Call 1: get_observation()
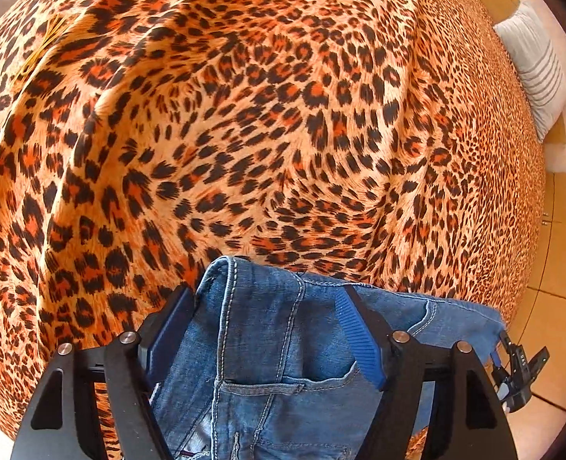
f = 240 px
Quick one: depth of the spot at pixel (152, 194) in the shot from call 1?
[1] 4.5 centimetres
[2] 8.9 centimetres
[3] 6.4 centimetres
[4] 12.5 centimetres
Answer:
4
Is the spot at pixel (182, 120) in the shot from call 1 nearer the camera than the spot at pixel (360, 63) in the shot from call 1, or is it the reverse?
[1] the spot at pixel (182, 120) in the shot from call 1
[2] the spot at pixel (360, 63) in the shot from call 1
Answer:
1
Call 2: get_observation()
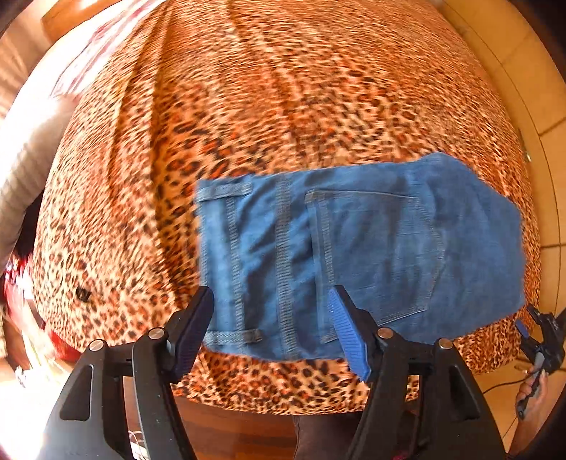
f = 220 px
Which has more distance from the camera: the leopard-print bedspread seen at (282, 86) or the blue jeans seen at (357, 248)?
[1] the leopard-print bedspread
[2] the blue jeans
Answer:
1
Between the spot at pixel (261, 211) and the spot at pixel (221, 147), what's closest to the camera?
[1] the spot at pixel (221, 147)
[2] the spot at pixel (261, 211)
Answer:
2
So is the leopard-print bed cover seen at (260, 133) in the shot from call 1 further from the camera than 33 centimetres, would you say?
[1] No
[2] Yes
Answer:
1
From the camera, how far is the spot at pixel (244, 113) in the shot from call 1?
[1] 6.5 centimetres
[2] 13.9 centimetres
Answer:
2
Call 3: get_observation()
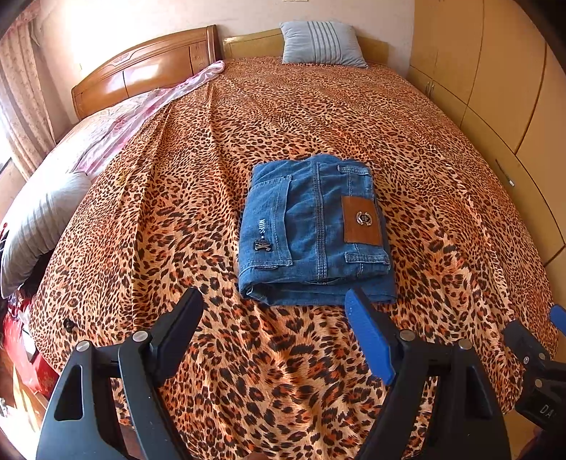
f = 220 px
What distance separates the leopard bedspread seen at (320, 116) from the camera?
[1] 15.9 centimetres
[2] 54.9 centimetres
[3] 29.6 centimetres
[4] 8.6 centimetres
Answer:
2
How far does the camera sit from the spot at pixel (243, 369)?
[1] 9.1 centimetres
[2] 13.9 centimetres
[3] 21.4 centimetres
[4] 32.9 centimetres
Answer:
3
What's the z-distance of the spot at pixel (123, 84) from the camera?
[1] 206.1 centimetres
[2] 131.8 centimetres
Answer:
2
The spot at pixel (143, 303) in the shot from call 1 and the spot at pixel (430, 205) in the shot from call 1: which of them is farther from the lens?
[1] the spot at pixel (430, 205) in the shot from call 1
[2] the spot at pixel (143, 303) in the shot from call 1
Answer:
1
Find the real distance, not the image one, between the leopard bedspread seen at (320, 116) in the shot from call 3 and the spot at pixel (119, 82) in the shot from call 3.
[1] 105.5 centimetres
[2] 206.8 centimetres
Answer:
2
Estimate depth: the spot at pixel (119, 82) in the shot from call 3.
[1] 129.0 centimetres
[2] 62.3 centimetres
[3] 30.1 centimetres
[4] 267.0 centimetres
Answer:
1
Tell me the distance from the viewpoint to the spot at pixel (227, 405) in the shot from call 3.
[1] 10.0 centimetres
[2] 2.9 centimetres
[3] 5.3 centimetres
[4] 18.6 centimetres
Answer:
4
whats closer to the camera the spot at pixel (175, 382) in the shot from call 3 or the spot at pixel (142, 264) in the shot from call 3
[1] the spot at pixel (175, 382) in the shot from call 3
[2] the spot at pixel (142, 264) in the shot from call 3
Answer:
1
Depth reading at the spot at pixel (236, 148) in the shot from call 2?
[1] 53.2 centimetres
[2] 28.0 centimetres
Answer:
2
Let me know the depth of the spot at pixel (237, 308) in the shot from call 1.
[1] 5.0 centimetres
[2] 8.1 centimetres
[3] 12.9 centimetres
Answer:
3
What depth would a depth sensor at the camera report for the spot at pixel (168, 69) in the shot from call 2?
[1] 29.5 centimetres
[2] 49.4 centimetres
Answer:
1
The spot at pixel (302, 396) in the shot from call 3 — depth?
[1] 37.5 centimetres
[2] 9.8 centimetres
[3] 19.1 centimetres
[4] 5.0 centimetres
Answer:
3
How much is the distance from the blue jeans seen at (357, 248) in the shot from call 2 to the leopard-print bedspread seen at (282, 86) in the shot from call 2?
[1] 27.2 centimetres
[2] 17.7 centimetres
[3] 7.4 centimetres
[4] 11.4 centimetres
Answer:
1
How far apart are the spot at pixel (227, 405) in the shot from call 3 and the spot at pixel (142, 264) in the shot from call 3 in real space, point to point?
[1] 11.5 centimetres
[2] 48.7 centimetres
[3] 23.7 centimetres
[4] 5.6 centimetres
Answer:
3
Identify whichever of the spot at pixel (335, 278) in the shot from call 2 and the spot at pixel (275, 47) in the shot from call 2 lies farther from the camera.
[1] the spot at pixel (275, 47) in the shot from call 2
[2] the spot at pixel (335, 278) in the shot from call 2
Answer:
1
